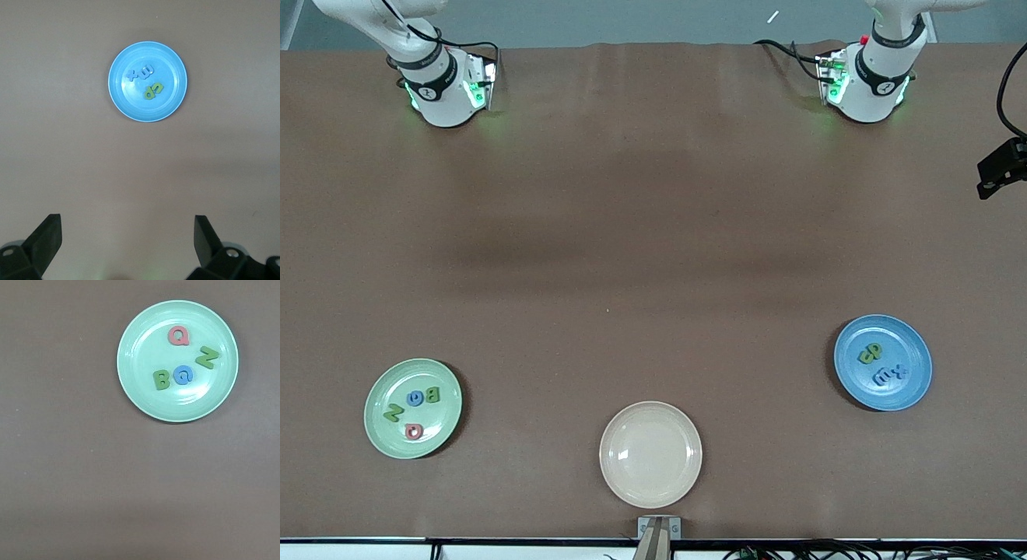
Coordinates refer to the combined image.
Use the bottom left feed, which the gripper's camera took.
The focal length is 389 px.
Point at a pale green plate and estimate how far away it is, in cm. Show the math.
Pixel: (146, 341)
Edge pixels: (116, 361), (238, 361)
Span in pixels = 238 − 116 = 122 px
Real span ≈ 19.9 cm
Depth = focal length × real span ÷ span in pixels = 389 × 19.9 ÷ 122 = 63.5 cm
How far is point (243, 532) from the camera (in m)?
0.660
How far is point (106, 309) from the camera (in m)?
0.653
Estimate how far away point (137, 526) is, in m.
0.665
